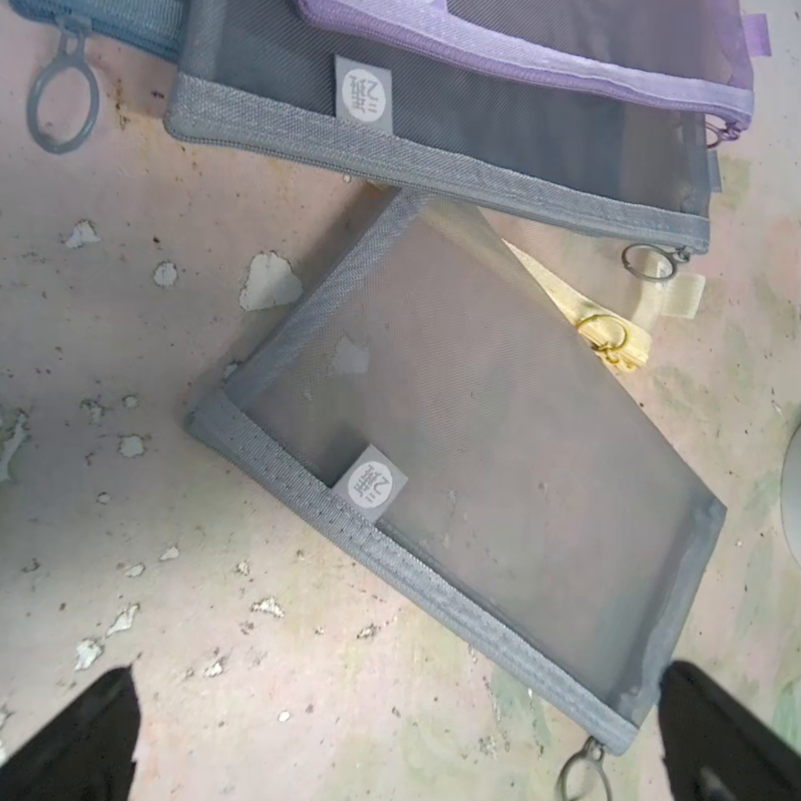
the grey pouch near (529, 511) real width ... 13cm
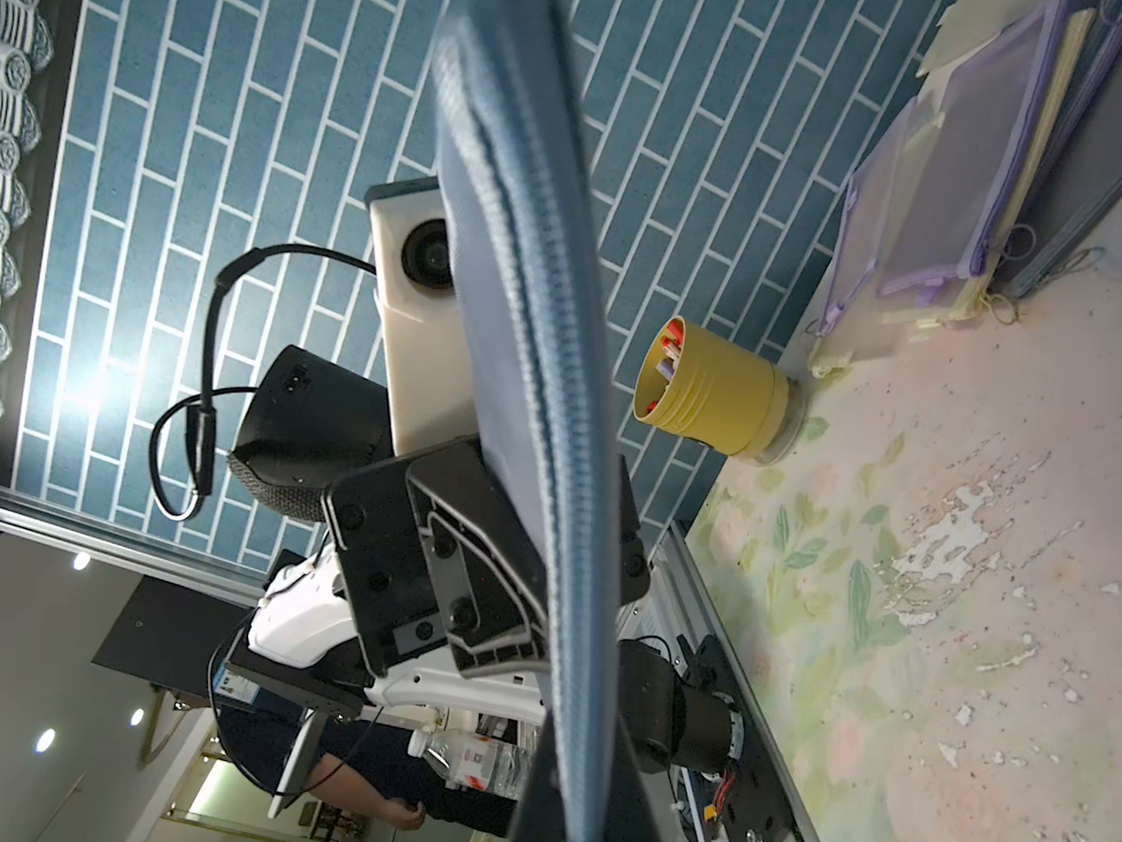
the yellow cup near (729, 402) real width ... 10cm
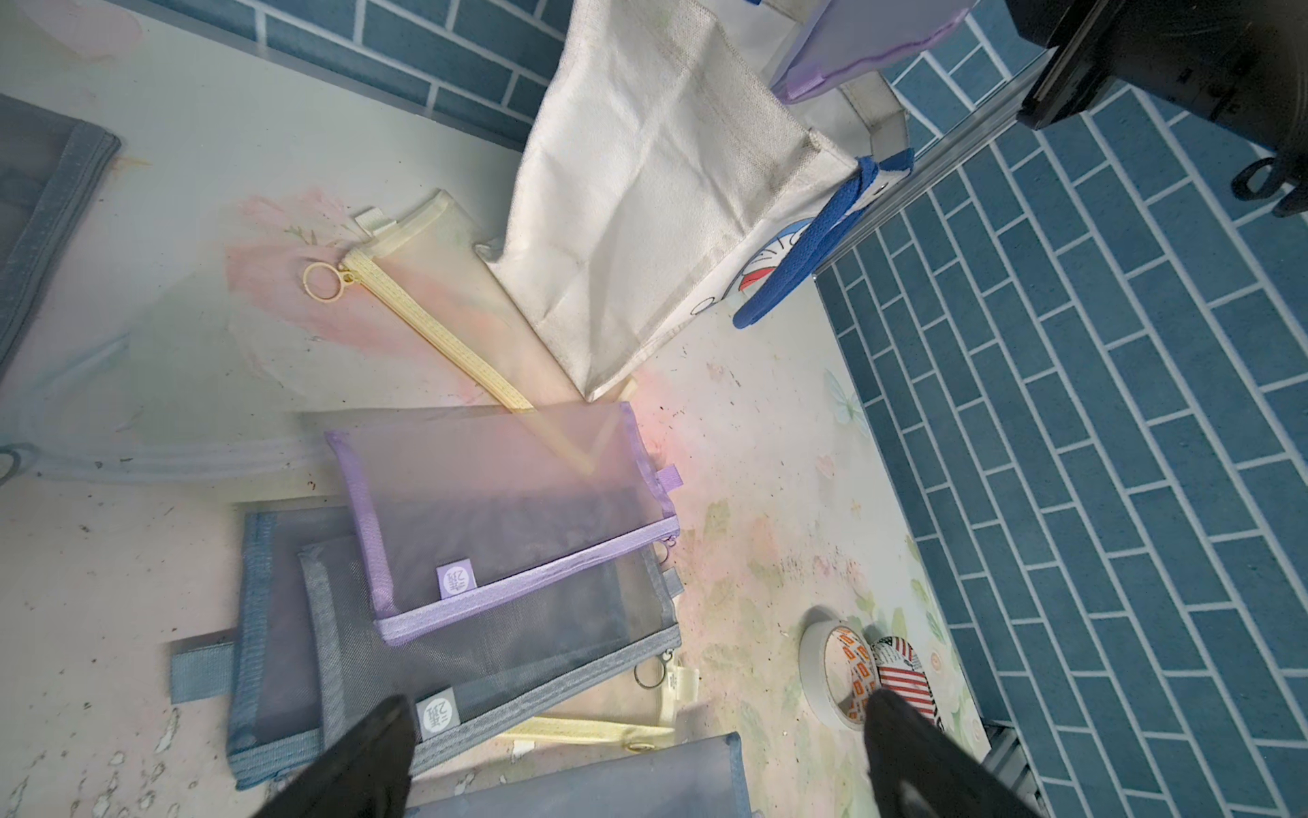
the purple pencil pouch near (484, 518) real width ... 12cm
